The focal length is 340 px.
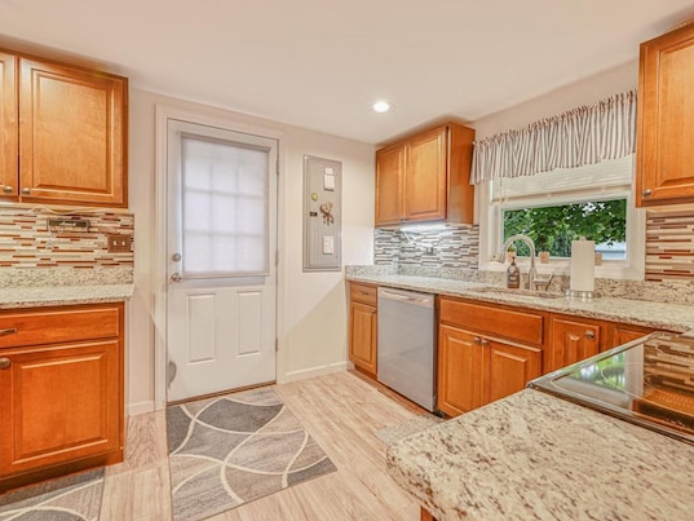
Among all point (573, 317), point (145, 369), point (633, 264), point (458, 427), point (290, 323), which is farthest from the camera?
point (290, 323)

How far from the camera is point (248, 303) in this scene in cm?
275

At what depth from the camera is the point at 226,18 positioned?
1581mm

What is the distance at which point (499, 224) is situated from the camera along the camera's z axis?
2.67 metres

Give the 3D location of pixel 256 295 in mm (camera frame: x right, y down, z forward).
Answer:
(-732, 281, 2781)

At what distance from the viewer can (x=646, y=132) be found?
1.65 m

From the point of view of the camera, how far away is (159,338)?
7.94ft

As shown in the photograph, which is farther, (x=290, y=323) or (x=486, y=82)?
(x=290, y=323)

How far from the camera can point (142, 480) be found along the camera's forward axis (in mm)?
1706

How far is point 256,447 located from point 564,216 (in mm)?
2459

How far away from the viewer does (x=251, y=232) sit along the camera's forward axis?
274 cm

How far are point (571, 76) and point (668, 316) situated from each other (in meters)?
1.49

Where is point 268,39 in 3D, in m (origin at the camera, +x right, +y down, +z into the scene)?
(-0.40, -1.12, 1.73)

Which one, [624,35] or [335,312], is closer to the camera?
[624,35]

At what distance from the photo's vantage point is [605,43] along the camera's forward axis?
1738 mm

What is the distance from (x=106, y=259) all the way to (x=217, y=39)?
151 centimetres

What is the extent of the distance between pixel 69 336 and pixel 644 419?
6.89 ft

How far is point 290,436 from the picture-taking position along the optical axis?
2.10 metres

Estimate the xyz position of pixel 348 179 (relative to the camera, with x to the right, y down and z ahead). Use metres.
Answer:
(0.01, -0.76, 3.22)

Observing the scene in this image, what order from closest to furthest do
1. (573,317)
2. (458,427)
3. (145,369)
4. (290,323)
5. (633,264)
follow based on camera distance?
(458,427) → (573,317) → (633,264) → (145,369) → (290,323)

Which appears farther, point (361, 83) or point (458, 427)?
point (361, 83)

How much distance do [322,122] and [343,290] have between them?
148 cm

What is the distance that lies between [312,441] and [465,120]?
8.45 feet
